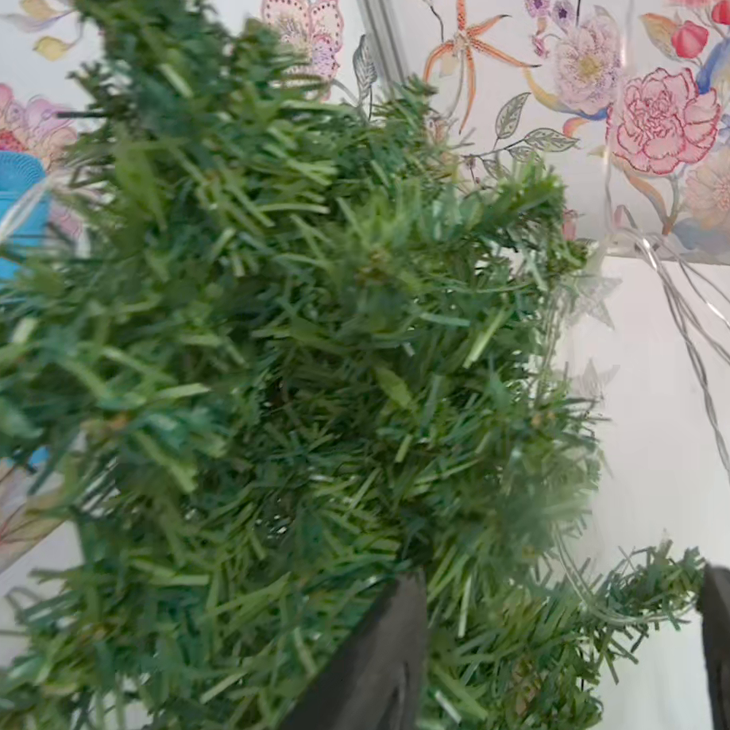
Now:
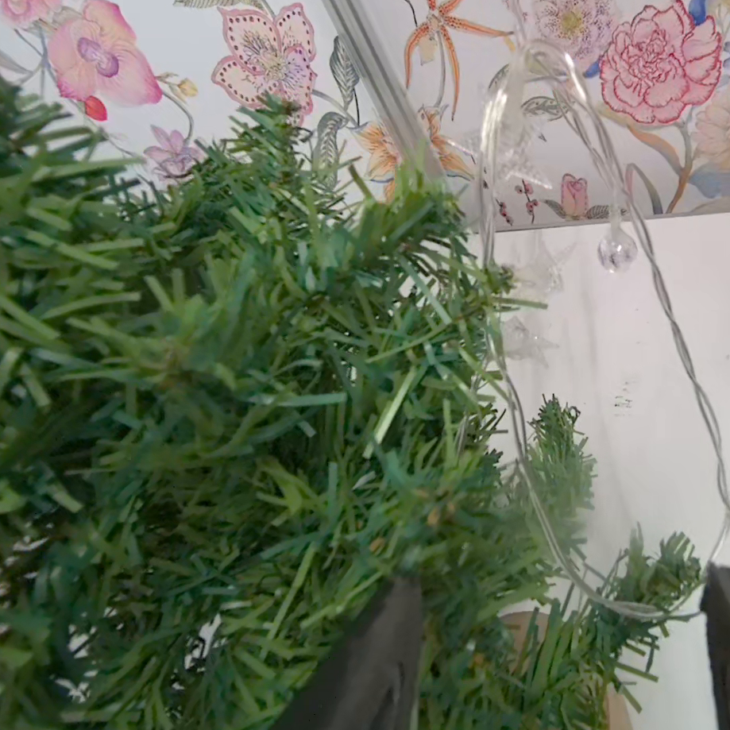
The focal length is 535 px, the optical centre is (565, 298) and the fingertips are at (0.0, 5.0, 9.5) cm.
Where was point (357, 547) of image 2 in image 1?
[441, 448]
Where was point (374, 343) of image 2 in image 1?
[467, 291]
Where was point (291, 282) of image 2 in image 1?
[423, 230]
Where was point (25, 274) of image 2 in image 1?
[252, 174]
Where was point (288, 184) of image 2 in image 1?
[419, 152]
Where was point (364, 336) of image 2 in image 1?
[461, 284]
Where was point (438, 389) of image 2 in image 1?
[520, 330]
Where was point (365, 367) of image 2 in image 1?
[465, 303]
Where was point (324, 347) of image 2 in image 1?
[439, 285]
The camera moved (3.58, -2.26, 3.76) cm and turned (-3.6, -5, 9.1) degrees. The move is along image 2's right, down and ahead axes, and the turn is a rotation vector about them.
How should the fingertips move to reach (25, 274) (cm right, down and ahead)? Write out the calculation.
Same point in image 1: (252, 174)
Lens distortion: small
Corrected for the turn = (252, 174) rotated by (3.6, 5, -9.1) degrees = (291, 191)
Disparity in x = 291 − 25 = 266 px
Pixels from centre = 291 − 565 = -274 px
Depth = (focal length × move right − pixels from centre × move ahead) ÷ disparity = (535 × 3.58 − (-274) × 3.76) ÷ 266 = (1915.3 − (-1030.24)) ÷ 266 = 2945.54 ÷ 266 = 11.1 cm
Right of the camera = (x − centre x) × depth ÷ focal length = (25 − 565) × 11.1 ÷ 535 = -11.2 cm
Down from the camera = (y − centre y) × depth ÷ focal length = (274 − 298) × 11.1 ÷ 535 = -0.5 cm
From the fingertips = (right, down, depth) − fingertips = (-11.2, -0.5, 11.1) − (0.0, 5.0, 9.5) = (-11.2, -5.5, 1.6) cm
Would the fingertips close on that exact spot? no
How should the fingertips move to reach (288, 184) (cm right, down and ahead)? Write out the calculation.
Same point in image 1: (419, 152)
Lens distortion: small
Corrected for the turn = (419, 152) rotated by (3.6, 5, -9.1) degrees = (442, 140)
Disparity in x = 442 − 288 = 154 px
Pixels from centre = 442 − 565 = -123 px
Depth = (focal length × move right − pixels from centre × move ahead) ÷ disparity = (535 × 3.58 − (-123) × 3.76) ÷ 154 = (1915.3 − (-462.48)) ÷ 154 = 2377.78 ÷ 154 = 15.4 cm
Right of the camera ≈ -7.9 cm
Down from the camera ≈ -3.1 cm
From the fingertips = (right, down, depth) − fingertips = (-7.9, -3.1, 15.4) − (0.0, 5.0, 9.5) = (-7.9, -8.1, 5.9) cm
Would the fingertips close on that exact spot? no
